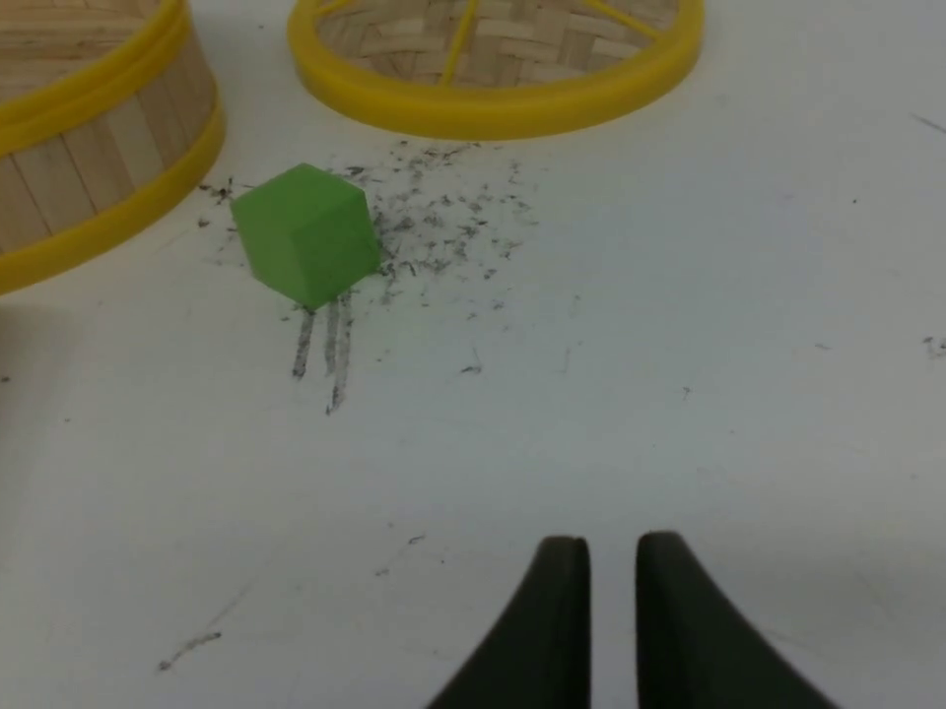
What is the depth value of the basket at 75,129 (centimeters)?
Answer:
32.4
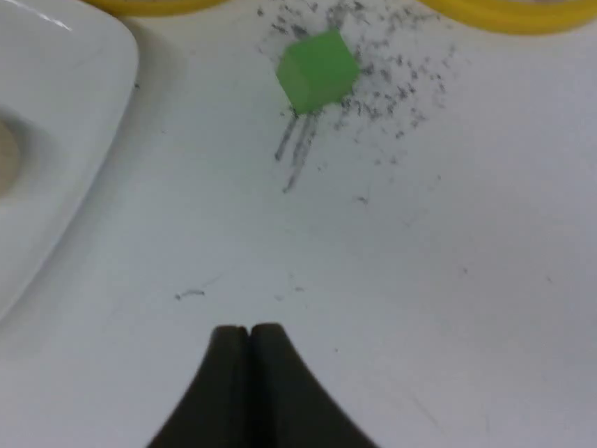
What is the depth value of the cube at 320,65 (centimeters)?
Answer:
36.9
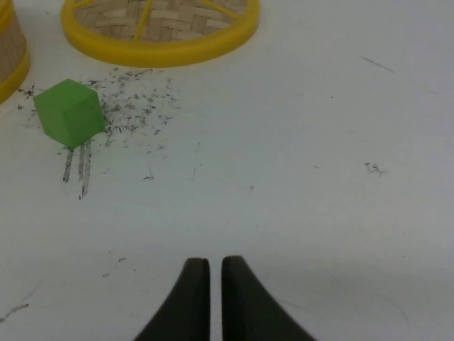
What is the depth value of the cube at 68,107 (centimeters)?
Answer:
30.5
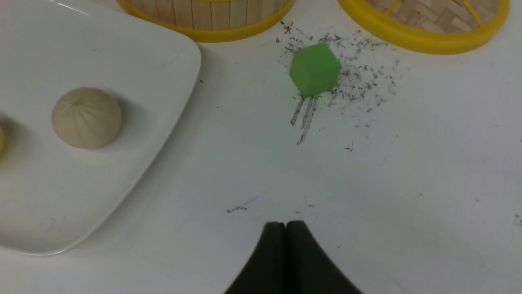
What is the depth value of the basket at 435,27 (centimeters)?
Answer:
40.3
